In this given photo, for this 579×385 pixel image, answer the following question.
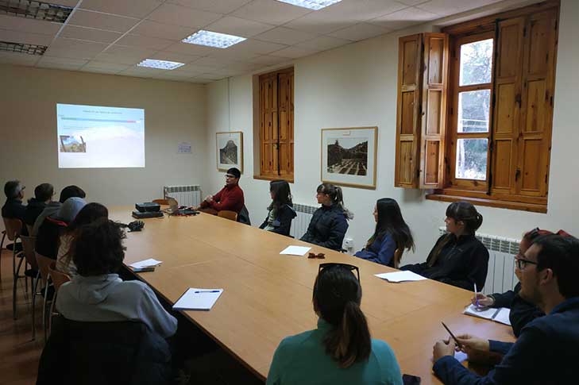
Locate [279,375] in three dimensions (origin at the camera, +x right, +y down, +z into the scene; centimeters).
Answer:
(-3, 53, 118)

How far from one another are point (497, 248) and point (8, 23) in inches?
208

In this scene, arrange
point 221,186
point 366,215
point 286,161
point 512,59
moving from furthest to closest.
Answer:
point 221,186 → point 286,161 → point 366,215 → point 512,59

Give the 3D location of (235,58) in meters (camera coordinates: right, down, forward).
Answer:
(-0.77, -1.92, 5.77)

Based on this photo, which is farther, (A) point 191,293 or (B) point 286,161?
(B) point 286,161

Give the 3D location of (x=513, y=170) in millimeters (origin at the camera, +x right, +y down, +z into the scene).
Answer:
(2055, -204, 3701)

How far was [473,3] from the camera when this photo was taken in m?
3.54

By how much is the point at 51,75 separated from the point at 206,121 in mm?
2764

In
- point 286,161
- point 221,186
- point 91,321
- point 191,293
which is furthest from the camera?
point 221,186

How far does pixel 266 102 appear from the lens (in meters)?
6.75

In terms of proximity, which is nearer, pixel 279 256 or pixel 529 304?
pixel 529 304

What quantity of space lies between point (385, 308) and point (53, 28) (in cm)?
449

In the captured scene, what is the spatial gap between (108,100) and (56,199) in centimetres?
189

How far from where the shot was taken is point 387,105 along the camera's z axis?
4586 mm

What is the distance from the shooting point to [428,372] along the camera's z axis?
144 cm

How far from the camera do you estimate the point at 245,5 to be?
144 inches

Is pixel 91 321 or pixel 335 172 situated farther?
pixel 335 172

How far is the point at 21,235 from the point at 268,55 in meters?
3.68

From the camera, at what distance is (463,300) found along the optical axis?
216 cm

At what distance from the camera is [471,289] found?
2537mm

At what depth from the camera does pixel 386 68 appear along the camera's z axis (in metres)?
4.55

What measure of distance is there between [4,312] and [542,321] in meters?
4.38

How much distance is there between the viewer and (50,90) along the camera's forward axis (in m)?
6.50
